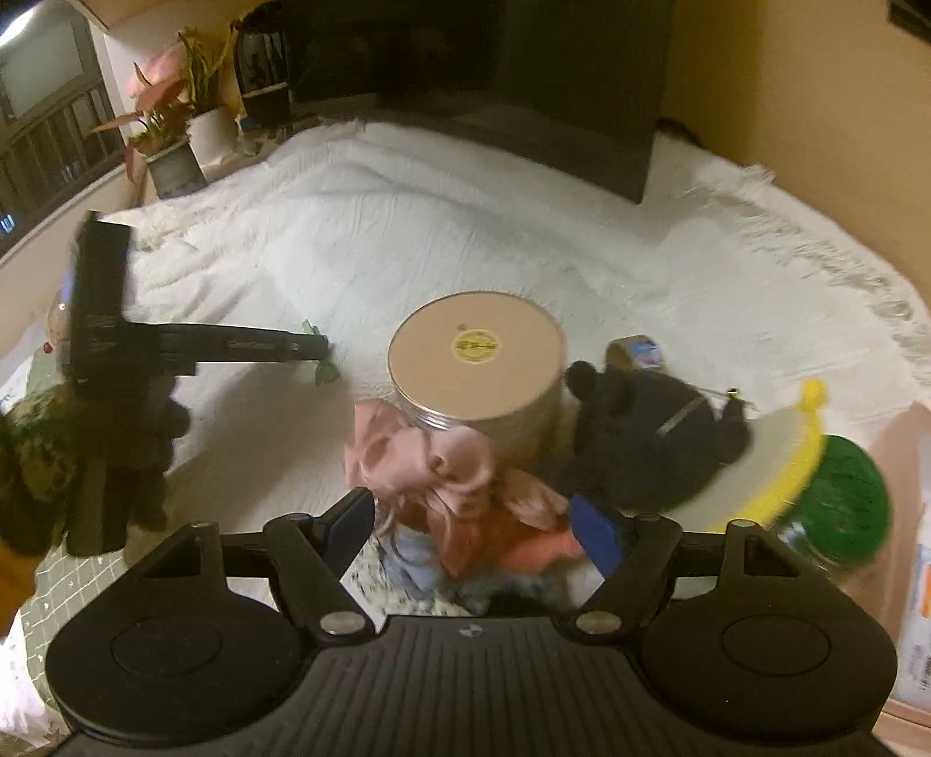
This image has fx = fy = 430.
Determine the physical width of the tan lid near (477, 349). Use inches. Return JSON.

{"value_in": 2.9}

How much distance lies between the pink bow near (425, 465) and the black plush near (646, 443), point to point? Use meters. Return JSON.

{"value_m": 0.095}

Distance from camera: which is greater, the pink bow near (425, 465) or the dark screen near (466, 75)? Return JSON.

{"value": "dark screen"}

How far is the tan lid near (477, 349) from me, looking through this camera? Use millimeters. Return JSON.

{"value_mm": 177}

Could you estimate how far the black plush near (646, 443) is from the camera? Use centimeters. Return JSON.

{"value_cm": 17.7}

